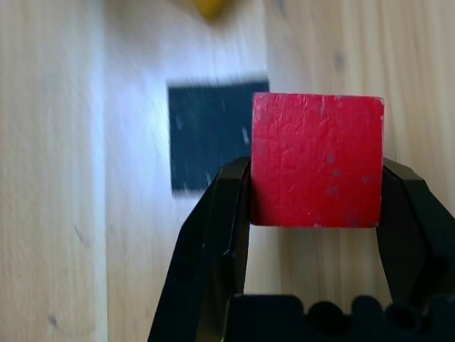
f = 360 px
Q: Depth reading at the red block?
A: 11.3 centimeters.
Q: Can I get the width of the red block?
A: 4.2 centimeters.
